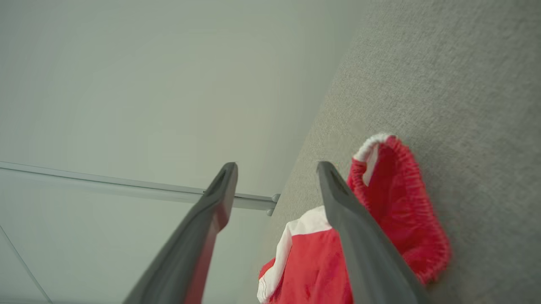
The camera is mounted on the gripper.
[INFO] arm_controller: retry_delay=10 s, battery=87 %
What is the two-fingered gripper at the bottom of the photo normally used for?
It is used for grasping and holding objects.

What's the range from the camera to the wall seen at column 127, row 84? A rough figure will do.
Looks like 0.47 meters.

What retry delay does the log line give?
10 s

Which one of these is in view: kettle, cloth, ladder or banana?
Cloth

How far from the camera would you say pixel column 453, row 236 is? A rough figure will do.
Maybe 0.11 meters.

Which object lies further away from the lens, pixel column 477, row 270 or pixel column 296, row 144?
Pixel column 296, row 144 is the more distant one.

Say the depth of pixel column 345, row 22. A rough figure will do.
0.46 meters or so.

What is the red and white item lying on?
It is lying on a grey, textured surface.

